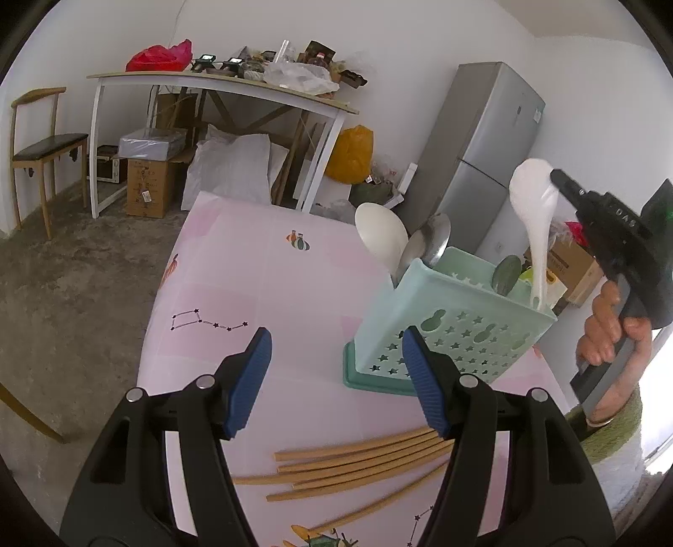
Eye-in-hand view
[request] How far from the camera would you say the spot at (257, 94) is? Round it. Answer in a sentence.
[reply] I'd estimate 70 centimeters.
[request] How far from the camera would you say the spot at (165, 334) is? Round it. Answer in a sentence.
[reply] I'd estimate 20 centimeters.
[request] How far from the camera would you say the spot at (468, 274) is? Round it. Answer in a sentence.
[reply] I'd estimate 24 centimeters.
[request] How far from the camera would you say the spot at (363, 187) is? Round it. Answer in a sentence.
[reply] I'd estimate 181 centimeters.
